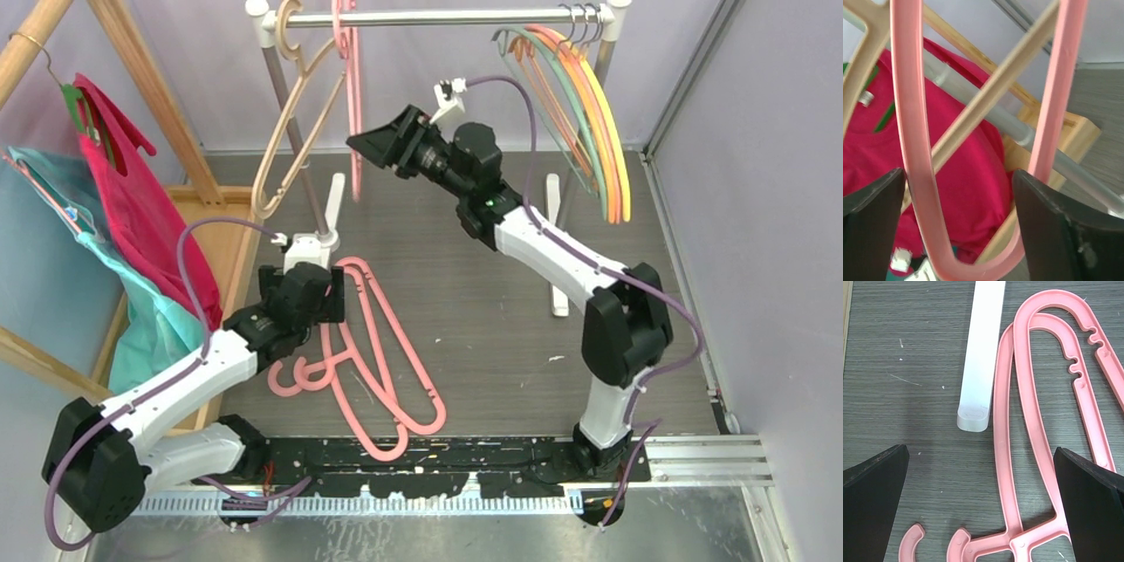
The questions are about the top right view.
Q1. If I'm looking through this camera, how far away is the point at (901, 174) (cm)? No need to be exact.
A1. 14

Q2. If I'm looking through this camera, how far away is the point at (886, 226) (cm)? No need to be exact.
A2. 11

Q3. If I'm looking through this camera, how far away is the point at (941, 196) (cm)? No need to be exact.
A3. 52

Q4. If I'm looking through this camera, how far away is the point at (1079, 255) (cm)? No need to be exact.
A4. 7

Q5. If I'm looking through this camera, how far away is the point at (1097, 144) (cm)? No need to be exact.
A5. 53

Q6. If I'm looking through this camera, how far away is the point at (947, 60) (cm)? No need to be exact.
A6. 58

